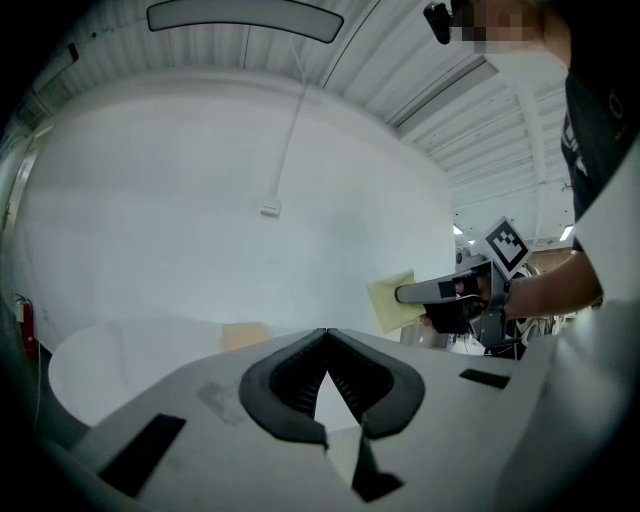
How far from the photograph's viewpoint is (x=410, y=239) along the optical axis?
3.484ft

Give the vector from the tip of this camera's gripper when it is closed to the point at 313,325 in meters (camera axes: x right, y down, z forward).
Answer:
(-0.052, 0.303, 0.615)

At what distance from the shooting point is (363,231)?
0.887 m

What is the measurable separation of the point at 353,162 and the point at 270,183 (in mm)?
578

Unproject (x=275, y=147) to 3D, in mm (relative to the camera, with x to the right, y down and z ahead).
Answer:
(-258, -600, 713)

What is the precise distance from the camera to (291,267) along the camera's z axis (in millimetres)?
710

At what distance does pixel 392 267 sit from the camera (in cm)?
96.1

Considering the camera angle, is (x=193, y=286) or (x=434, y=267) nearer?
(x=193, y=286)

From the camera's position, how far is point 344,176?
0.868m

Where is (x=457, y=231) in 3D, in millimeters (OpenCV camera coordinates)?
(2742, -488, 2438)

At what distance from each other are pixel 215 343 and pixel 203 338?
56mm

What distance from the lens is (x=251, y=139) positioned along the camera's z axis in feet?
2.176

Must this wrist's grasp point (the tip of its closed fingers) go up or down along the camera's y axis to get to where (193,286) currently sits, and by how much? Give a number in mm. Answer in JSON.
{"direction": "down", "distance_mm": 82}

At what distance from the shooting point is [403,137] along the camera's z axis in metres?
1.125

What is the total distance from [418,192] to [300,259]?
1.228 meters

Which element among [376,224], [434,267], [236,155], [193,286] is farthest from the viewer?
[434,267]

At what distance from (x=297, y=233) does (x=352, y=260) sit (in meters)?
0.341

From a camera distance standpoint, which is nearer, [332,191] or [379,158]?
[332,191]

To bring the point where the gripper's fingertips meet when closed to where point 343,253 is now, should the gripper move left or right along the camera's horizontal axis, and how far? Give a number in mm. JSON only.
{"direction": "right", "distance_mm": 110}

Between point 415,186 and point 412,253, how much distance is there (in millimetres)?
636

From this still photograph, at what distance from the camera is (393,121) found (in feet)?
3.668

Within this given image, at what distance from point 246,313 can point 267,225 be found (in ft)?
1.368

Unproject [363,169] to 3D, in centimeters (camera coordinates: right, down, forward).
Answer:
(28.4, -59.2, 93.6)

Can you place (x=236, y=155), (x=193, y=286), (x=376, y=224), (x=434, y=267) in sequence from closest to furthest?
1. (x=193, y=286)
2. (x=236, y=155)
3. (x=376, y=224)
4. (x=434, y=267)

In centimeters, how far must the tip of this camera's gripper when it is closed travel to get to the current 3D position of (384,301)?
11.1

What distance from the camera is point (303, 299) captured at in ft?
2.360

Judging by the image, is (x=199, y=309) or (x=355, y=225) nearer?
(x=199, y=309)
